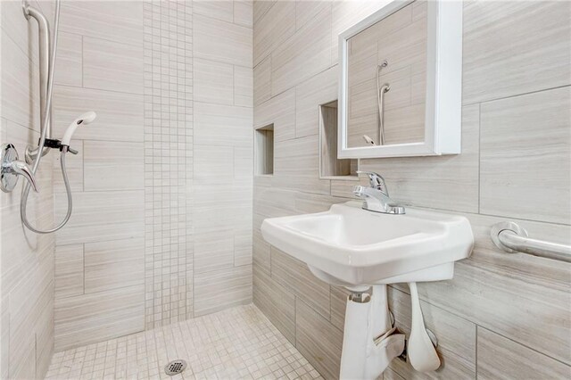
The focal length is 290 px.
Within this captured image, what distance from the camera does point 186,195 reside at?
2.03 meters

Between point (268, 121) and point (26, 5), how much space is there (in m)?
1.29

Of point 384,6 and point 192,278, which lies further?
point 192,278

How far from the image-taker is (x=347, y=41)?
3.99 ft

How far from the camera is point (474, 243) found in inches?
33.3

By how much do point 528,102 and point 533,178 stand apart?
7.5 inches

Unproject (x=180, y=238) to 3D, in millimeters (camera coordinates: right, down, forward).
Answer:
(-729, 338, 2025)

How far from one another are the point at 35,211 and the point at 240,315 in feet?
4.59

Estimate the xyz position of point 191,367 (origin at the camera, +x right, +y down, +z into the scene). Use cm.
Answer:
(-51, 96, 157)

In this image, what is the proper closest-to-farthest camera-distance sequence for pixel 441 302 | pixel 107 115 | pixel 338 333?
pixel 441 302 → pixel 338 333 → pixel 107 115

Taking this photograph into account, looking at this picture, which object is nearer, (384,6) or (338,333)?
(384,6)

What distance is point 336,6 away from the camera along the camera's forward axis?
4.48 feet

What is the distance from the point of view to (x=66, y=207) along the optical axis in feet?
5.58

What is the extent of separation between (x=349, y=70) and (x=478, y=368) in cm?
112

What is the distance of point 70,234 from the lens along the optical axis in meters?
1.72

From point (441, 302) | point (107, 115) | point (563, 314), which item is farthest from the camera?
point (107, 115)

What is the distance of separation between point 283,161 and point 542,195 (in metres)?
1.33

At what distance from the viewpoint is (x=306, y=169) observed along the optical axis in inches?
63.7

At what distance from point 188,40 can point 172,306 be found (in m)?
1.84

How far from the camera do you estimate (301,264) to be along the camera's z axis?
1.67 m

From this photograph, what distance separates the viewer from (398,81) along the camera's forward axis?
40.3 inches

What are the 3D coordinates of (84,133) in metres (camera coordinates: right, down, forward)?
(-1.19, -0.34, 1.73)

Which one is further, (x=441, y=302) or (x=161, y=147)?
(x=161, y=147)
